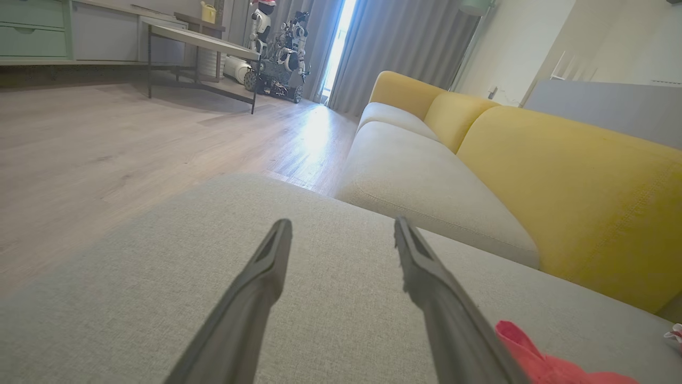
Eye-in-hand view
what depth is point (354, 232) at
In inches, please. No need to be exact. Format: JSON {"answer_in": 16}
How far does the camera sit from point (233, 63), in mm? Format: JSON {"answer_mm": 3069}
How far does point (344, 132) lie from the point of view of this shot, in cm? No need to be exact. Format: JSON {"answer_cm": 262}
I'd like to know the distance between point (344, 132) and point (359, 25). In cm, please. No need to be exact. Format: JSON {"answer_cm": 166}
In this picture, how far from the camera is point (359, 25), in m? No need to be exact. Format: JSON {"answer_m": 3.24}
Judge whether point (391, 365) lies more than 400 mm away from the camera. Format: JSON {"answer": false}
